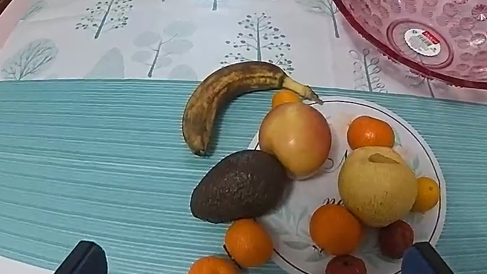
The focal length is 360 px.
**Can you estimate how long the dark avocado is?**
8 centimetres

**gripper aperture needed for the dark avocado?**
5 centimetres

